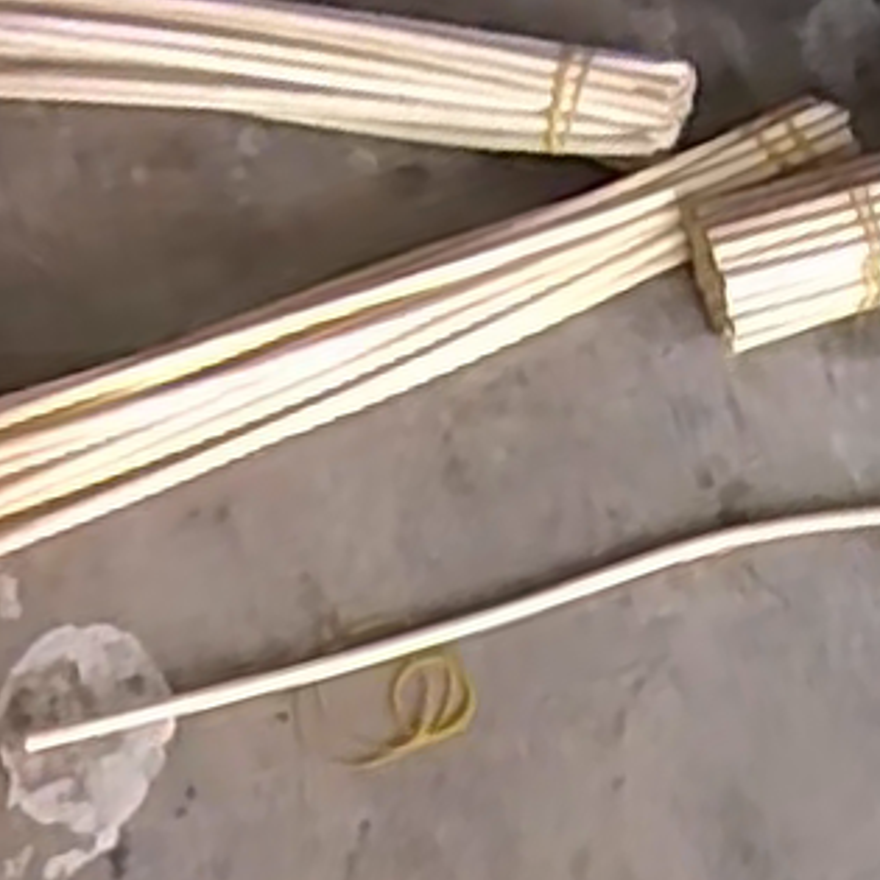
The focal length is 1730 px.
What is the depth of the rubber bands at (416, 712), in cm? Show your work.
Opposite edges: (340, 761), (476, 705)
Physical size ≈ 5.2 cm
Size in pixels = √((476 - 340)² + (761 - 705)²) = 147 px
Depth = focal length · physical size / size in pixels = 1730 · 5.2 / 147 = 61.2 cm
